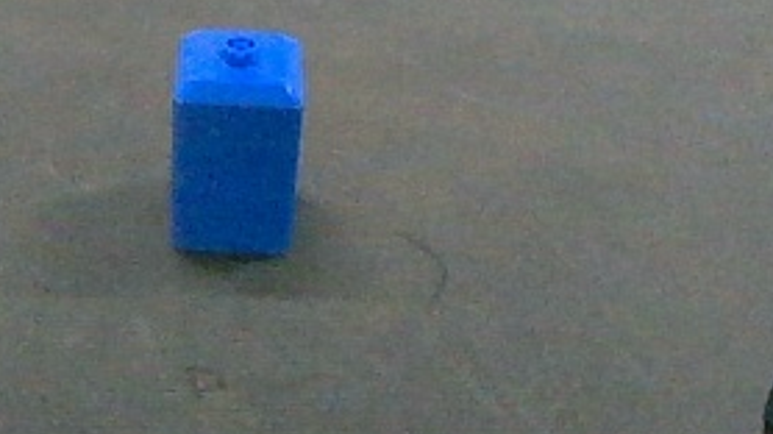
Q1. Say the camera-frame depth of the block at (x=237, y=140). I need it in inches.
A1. Approximately 15.3in.

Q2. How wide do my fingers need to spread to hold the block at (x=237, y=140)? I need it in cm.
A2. Approximately 4.4cm.

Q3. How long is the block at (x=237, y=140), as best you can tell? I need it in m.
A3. Approximately 0.082m.

